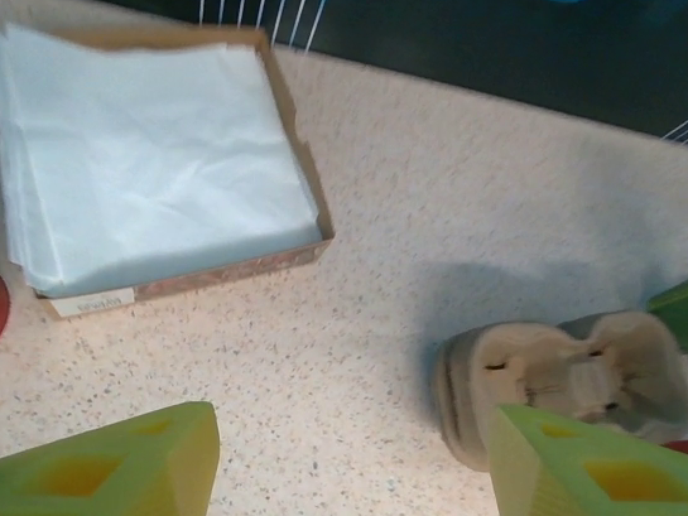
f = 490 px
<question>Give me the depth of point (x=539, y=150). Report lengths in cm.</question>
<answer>57.9 centimeters</answer>
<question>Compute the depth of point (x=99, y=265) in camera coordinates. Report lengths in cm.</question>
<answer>34.1 centimeters</answer>
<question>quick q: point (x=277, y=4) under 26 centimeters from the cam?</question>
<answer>no</answer>
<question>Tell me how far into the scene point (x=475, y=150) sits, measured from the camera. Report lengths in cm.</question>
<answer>54.5 centimeters</answer>
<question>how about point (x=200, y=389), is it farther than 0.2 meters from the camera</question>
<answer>yes</answer>
